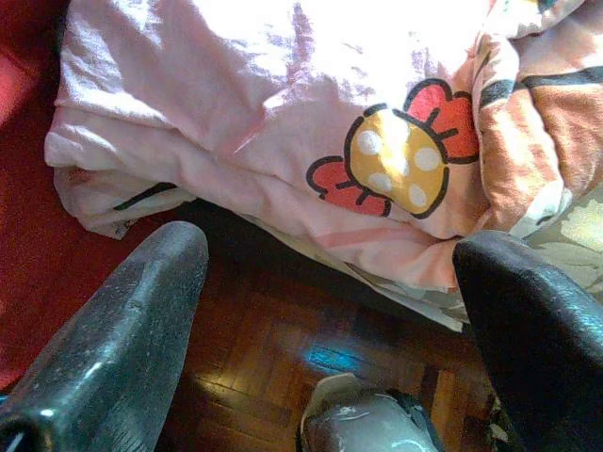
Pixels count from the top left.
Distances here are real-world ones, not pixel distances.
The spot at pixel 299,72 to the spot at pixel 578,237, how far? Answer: The direct distance between the spot at pixel 299,72 and the spot at pixel 578,237 works out to 21.5 cm.
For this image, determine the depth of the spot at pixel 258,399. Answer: The camera sees the spot at pixel 258,399 at a depth of 58.2 cm.
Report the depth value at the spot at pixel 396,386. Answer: In camera coordinates, the spot at pixel 396,386 has a depth of 59.8 cm.
